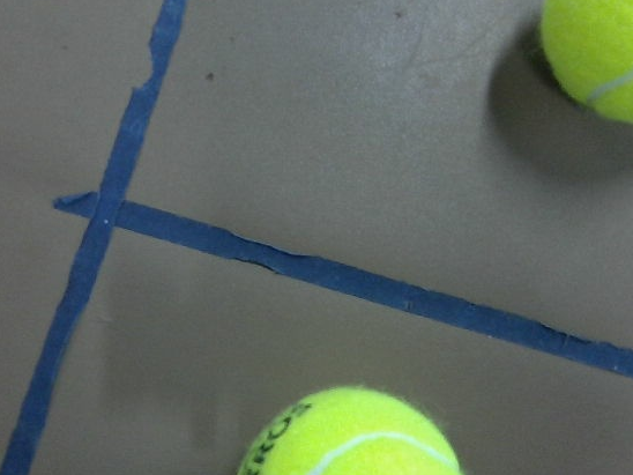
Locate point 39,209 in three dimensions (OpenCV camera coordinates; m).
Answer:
(-0.100, -0.010, 0.191)

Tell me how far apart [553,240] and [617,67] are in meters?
0.065

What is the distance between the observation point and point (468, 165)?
0.198m

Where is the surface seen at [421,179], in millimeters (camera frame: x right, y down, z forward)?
(39, -21, 197)

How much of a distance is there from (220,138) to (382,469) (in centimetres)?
12.4

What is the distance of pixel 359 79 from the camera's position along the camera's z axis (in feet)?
0.653

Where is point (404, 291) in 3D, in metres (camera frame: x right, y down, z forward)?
(0.032, 0.020, 0.194)

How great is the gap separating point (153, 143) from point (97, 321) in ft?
0.219

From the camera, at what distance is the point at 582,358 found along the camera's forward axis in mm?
194

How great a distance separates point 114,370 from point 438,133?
145 mm

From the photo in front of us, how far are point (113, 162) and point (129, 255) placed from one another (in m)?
0.035

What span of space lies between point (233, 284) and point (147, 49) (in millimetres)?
94

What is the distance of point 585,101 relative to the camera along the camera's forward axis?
17.8cm

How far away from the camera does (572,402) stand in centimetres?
19.3

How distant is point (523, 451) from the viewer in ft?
0.627

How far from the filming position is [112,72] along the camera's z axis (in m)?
0.196

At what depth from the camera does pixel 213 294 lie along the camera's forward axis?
7.53 inches

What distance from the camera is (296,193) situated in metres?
0.195
